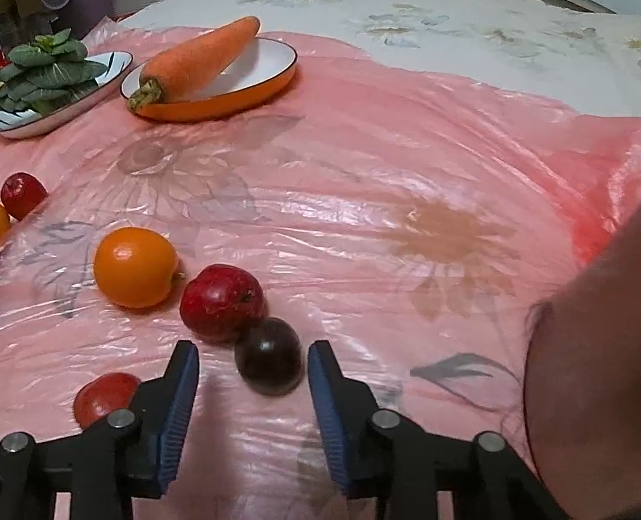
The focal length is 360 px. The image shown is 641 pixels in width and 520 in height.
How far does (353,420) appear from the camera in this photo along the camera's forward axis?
8.2 cm

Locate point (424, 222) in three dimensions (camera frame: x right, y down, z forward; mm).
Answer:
(56, -20, 188)

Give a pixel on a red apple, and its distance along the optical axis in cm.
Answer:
[222, 302], 13.5 cm

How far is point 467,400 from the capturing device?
0.440 ft

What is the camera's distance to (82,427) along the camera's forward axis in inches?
3.93

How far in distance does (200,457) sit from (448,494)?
0.092 m

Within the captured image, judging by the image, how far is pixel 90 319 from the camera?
5.80 inches

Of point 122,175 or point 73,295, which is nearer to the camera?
point 73,295

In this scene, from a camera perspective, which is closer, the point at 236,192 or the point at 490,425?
the point at 490,425

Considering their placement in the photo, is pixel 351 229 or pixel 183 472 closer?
pixel 183 472

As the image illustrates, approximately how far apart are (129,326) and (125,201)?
90 millimetres

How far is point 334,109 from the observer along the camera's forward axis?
259 millimetres

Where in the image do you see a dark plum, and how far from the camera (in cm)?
(268, 357), 12.5 cm

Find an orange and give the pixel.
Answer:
[135, 267]

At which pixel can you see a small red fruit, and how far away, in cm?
[104,395], 10.4 cm

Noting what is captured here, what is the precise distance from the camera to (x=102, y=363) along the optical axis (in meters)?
0.133

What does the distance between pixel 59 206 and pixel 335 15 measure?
46.4cm

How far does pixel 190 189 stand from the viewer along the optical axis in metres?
0.202

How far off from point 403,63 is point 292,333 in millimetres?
307

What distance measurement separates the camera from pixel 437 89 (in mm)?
277

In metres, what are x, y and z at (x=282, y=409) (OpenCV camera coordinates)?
(-0.013, 0.056, 0.128)
